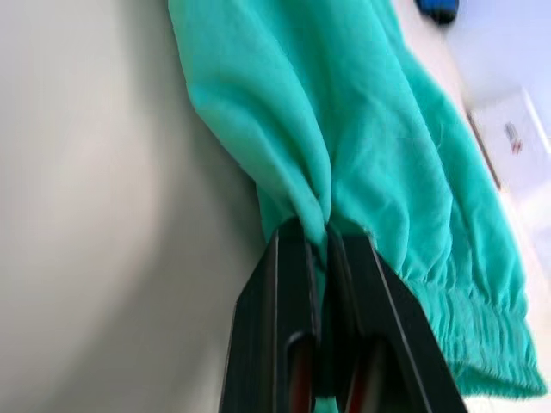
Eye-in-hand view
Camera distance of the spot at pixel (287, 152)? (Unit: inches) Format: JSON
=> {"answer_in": 3.6}
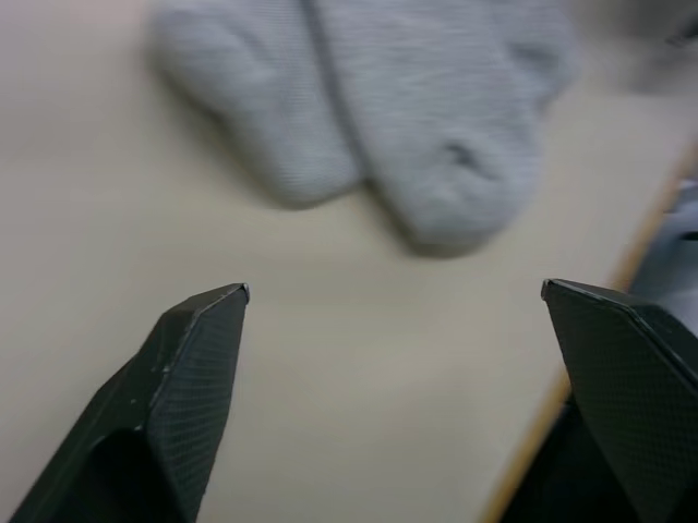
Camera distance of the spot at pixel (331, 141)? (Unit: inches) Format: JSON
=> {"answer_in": 5.1}
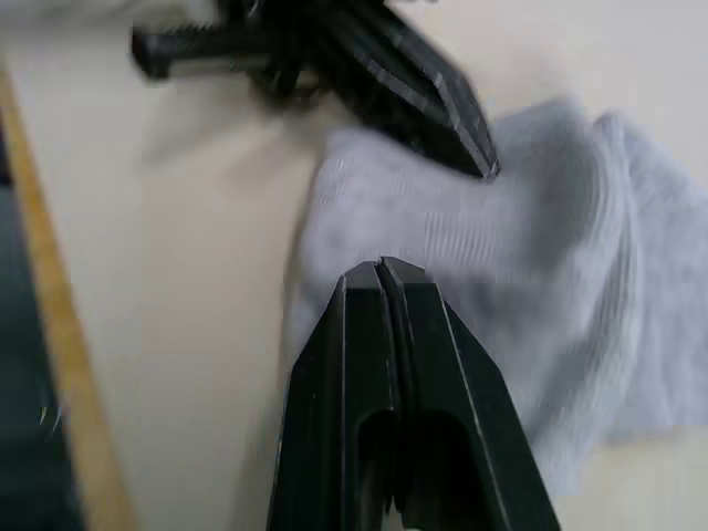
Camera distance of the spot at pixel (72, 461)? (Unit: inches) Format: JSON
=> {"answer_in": 3.6}
